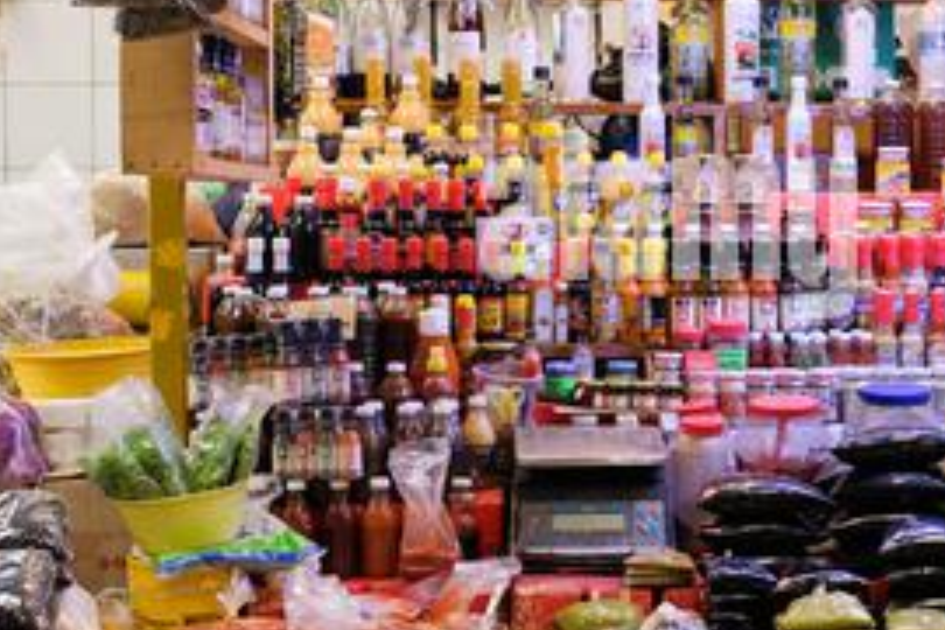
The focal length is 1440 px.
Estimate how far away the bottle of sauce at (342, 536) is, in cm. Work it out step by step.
Opposite edges: (340, 481), (340, 577)
Actual size ~ 17.5 cm
Size in the image = 577 - 481 = 96 px
Distance from the camera = focal length * actual size / size in the image = 1440 * 17.5 / 96 = 262.5 cm
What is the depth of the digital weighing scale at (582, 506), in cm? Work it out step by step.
Opposite edges: (511, 500), (671, 500)
Actual size ~ 27.6 cm
Size in the image = 671 - 511 = 160 px
Distance from the camera = focal length * actual size / size in the image = 1440 * 27.6 / 160 = 248.4 cm
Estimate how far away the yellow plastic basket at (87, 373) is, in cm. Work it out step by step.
Opposite edges: (11, 375), (151, 363)
Actual size ~ 27.0 cm
Size in the image = sqrt((151 - 11)**2 + (375 - 363)**2) = 141 px
Distance from the camera = focal length * actual size / size in the image = 1440 * 27.0 / 141 = 275.7 cm
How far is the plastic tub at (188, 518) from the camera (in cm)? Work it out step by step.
Opposite edges: (118, 517), (248, 500)
Actual size ~ 20.4 cm
Size in the image = sqrt((248 - 118)**2 + (517 - 500)**2) = 131 px
Distance from the camera = focal length * actual size / size in the image = 1440 * 20.4 / 131 = 224.2 cm
